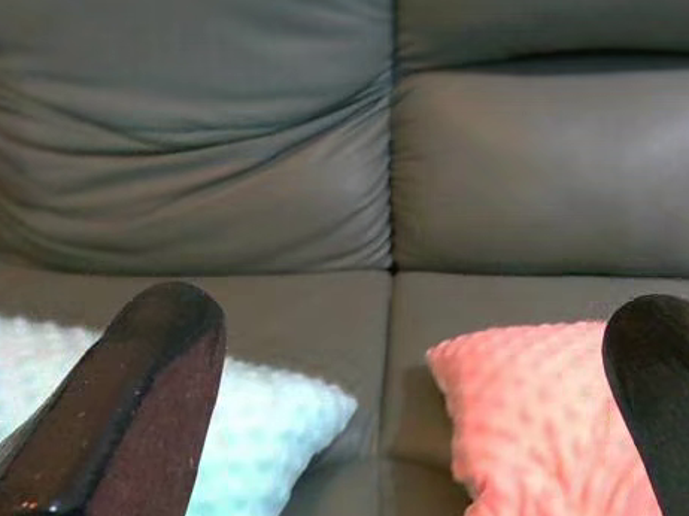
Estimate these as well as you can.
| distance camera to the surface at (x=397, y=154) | 74.0 cm |
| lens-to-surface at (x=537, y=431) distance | 36.9 cm |
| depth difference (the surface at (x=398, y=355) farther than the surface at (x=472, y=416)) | 18.9 cm |
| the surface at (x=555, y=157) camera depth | 67.7 cm |
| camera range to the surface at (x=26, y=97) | 69.8 cm |
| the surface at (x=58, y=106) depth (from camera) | 69.0 cm |
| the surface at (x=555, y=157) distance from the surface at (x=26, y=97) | 59.8 cm |
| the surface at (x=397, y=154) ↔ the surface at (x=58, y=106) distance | 38.5 cm |
